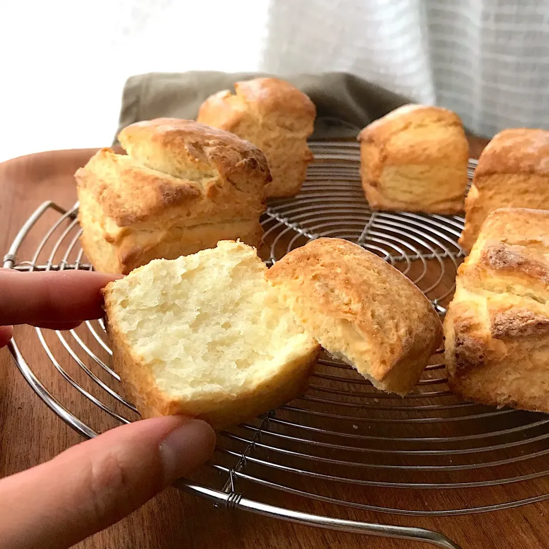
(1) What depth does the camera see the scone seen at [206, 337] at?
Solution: Its depth is about 228 mm.
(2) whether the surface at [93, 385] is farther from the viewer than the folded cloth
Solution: no
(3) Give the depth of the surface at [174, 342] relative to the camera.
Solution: Roughly 225 mm from the viewpoint.
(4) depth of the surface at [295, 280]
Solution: It's 233 mm away.
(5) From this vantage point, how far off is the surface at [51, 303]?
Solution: About 239 mm.
